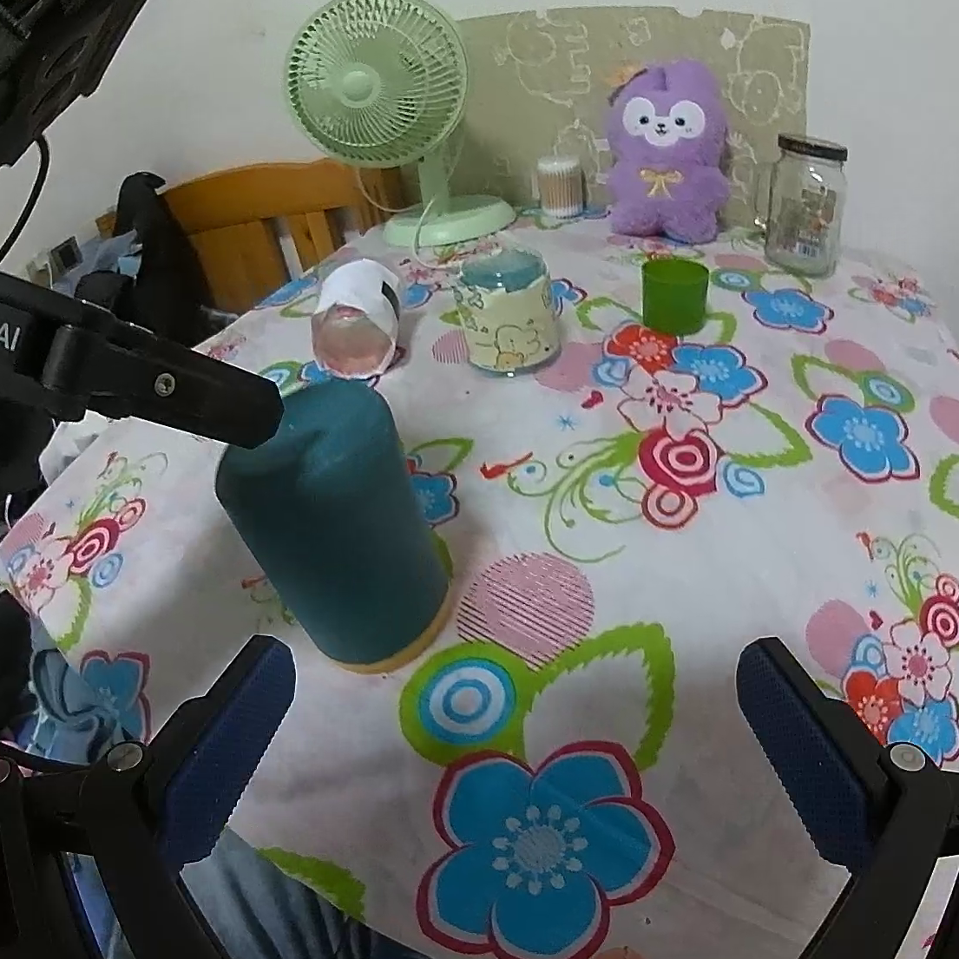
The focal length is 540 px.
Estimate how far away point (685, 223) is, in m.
0.502
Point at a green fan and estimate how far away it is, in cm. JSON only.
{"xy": [376, 68], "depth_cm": 39.6}
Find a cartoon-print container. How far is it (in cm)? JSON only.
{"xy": [506, 311], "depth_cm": 31.6}
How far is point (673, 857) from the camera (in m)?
0.146
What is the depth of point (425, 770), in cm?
17.9
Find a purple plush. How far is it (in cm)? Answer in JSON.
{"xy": [670, 189], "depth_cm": 48.4}
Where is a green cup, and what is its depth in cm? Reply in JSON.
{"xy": [674, 283], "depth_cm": 34.9}
